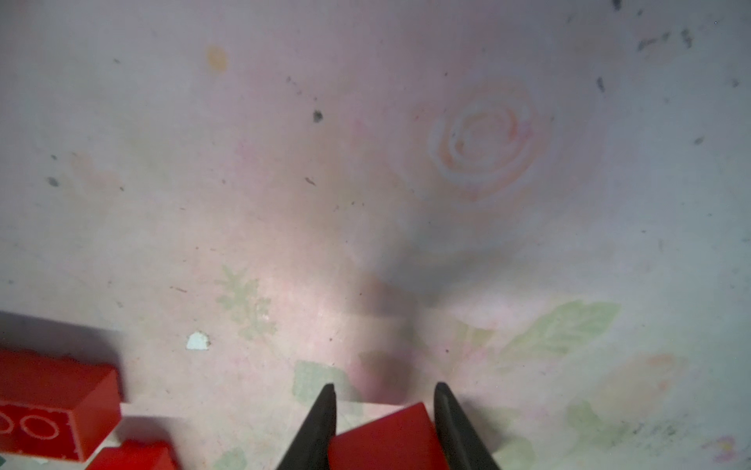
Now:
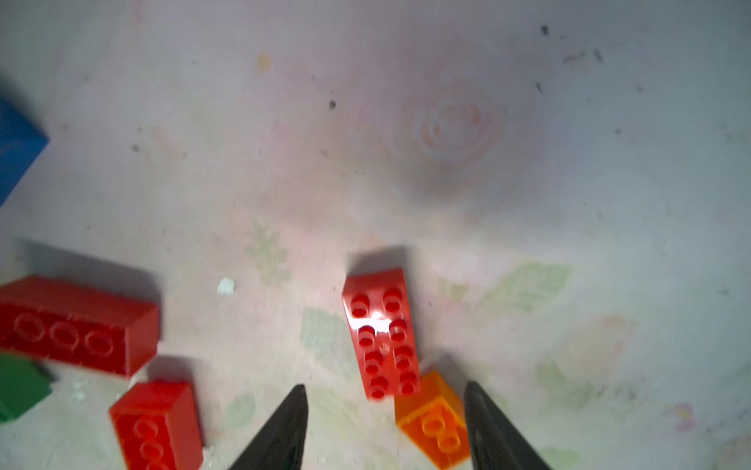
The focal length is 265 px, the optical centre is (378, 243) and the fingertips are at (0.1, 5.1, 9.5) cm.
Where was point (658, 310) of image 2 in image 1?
[715, 346]
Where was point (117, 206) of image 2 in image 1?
[44, 256]
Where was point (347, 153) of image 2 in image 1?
[340, 180]
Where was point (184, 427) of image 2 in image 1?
out of view
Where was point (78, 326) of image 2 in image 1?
[8, 411]
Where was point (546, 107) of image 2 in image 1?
[608, 110]
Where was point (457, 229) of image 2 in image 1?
[484, 267]
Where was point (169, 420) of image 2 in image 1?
out of view
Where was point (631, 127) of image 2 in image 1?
[715, 134]
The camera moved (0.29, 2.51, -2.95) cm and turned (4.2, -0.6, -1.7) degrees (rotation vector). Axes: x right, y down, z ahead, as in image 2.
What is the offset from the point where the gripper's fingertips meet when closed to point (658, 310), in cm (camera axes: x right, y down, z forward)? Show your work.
In image 1: (715, 346)
Lens distortion: small
Without the rotation = (715, 346) rotated by (-4.2, 0.6, 1.7) degrees = (730, 381)
Shift in x = 730 − 658 = 72 px
Pixels from centre = 730 − 378 = 352 px
Depth = (focal length × move right − pixels from centre × move ahead) ÷ shift = (265 × 0.29 − 352 × (-2.95)) ÷ 72 = (76.85 − (-1038.4)) ÷ 72 = 1115.25 ÷ 72 = 15.5 cm
Right of the camera ≈ 16.5 cm
Down from the camera ≈ 3.7 cm
From the fingertips = (right, down, depth) − fingertips = (16.5, 3.7, 15.5) − (0.1, 5.1, 9.5) = (16.4, -1.4, 6.0) cm
Between the fingers? no
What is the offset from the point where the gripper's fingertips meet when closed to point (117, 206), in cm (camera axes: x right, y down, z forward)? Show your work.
In image 1: (44, 256)
Lens distortion: small
Without the rotation = (44, 256) rotated by (-4.2, 0.6, 1.7) degrees = (49, 265)
Shift in x = 49 − 117 = -68 px
Pixels from centre = 49 − 378 = -329 px
Depth = (focal length × move right − pixels from centre × move ahead) ÷ shift = (265 × 0.29 − (-329) × (-2.95)) ÷ (-68) = (76.85 − 970.55) ÷ (-68) = -893.7 ÷ (-68) = 13.1 cm
Right of the camera ≈ -13.0 cm
Down from the camera ≈ -1.7 cm
From the fingertips = (right, down, depth) − fingertips = (-13.0, -1.7, 13.1) − (0.1, 5.1, 9.5) = (-13.1, -6.8, 3.6) cm
Between the fingers? no
